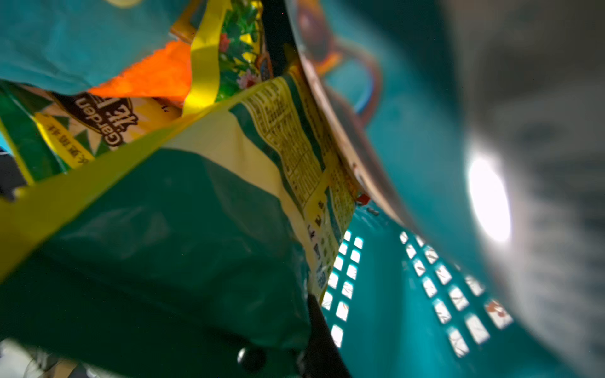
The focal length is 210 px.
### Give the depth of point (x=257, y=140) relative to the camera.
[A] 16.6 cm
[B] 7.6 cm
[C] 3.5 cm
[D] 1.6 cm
[B] 7.6 cm

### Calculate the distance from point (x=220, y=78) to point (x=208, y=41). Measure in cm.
1.4 cm

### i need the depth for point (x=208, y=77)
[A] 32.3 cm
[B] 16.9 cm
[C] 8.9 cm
[C] 8.9 cm

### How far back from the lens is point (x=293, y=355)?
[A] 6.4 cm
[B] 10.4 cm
[A] 6.4 cm

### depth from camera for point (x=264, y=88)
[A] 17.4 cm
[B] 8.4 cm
[B] 8.4 cm

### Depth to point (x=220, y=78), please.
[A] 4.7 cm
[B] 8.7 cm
[B] 8.7 cm

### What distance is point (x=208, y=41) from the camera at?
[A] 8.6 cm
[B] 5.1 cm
[A] 8.6 cm

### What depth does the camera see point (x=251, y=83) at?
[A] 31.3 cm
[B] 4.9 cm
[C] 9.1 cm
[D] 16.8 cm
[C] 9.1 cm

